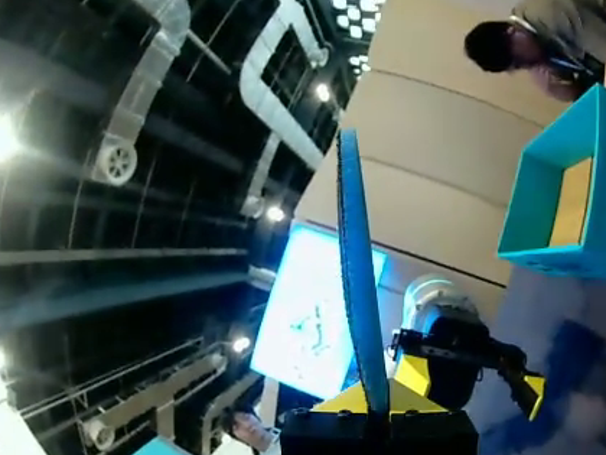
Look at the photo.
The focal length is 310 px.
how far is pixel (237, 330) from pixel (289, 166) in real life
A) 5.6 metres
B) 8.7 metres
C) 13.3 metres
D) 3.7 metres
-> D
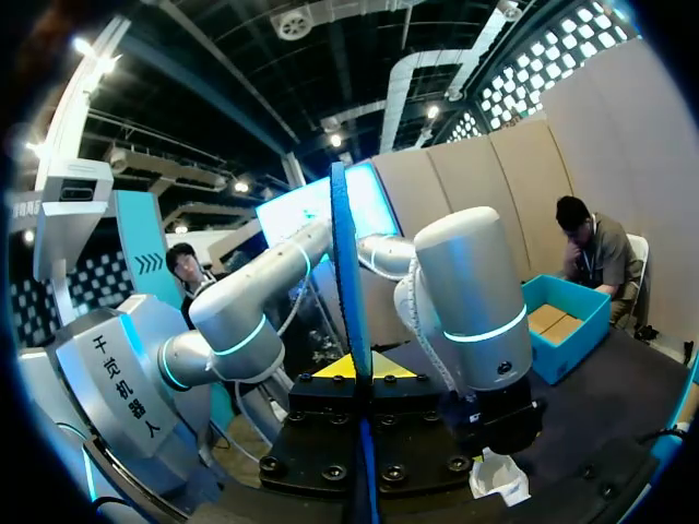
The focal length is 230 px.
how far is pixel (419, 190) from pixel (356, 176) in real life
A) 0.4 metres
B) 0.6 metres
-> B
